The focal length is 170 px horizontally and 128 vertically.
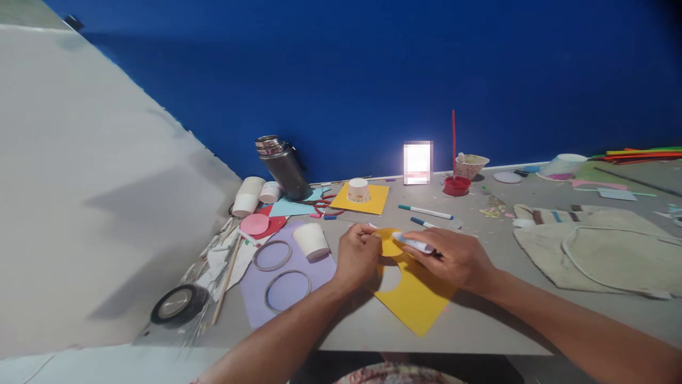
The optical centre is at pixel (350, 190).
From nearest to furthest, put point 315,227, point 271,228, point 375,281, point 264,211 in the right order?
point 375,281, point 315,227, point 271,228, point 264,211

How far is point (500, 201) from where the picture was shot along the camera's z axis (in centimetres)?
42.5

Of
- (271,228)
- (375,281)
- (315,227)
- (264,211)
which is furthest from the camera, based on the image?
(264,211)

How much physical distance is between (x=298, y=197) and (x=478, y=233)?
0.480 meters

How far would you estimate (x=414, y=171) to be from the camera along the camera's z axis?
0.479 metres

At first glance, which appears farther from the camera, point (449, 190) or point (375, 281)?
point (449, 190)

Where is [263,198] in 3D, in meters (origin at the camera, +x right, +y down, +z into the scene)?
(-0.264, 0.031, 0.512)

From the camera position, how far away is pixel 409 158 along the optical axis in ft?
1.543

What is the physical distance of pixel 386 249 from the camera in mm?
307

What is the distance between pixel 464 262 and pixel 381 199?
29.9 cm

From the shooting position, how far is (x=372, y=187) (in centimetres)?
53.8

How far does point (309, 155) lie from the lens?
0.627 metres

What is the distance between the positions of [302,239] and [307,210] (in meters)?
0.146

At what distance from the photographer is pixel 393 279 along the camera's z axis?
30.1cm

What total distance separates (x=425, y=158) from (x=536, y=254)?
1.151 ft

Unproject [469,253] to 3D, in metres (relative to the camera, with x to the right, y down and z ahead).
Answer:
(0.145, 0.101, 0.205)

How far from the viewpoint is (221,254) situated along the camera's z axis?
15.70 inches

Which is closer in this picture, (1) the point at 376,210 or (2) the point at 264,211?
(1) the point at 376,210

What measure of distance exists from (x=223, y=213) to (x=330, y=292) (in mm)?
452

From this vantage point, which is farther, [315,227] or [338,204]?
[338,204]

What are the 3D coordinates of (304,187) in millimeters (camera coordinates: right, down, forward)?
(-140, -12, 515)

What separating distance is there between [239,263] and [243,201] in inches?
8.56

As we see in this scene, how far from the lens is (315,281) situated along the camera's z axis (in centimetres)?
31.4
